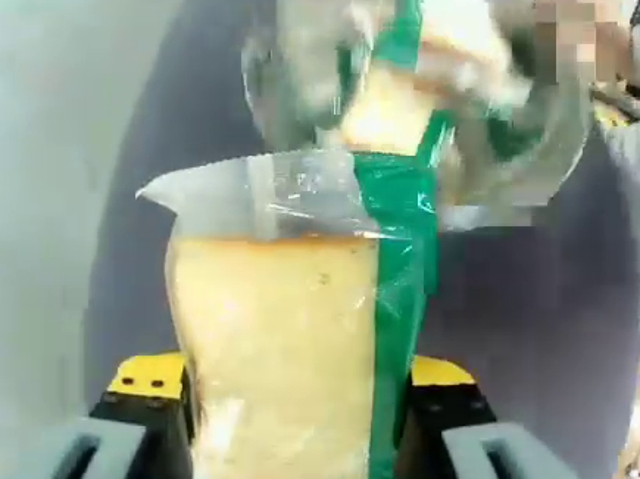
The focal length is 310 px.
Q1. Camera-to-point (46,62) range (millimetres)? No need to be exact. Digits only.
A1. 218

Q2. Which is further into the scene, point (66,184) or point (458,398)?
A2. point (66,184)

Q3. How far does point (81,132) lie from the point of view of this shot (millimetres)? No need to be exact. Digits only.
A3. 302

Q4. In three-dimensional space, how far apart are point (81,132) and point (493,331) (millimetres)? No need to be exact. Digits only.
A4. 531

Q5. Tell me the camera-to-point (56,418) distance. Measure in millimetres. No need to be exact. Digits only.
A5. 221

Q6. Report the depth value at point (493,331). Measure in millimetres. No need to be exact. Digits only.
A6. 256

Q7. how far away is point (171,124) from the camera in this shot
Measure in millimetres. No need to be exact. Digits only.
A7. 434

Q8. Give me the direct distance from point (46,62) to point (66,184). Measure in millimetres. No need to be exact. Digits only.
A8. 165

